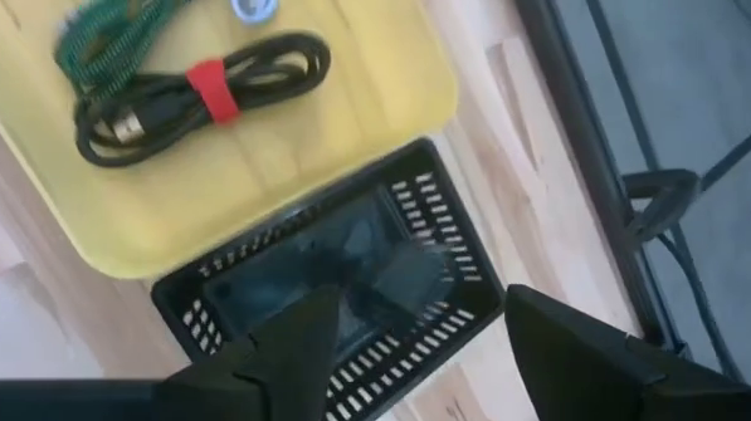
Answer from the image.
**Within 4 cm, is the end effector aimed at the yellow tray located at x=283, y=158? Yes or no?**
no

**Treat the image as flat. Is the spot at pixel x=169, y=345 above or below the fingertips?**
below

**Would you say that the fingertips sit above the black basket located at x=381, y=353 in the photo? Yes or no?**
yes

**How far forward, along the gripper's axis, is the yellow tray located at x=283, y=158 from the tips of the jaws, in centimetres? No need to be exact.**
15 cm

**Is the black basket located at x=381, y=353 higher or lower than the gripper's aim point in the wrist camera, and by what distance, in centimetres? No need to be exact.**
10 cm down

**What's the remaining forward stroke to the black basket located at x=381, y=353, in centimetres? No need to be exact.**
10 cm

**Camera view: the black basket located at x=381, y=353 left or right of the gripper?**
left

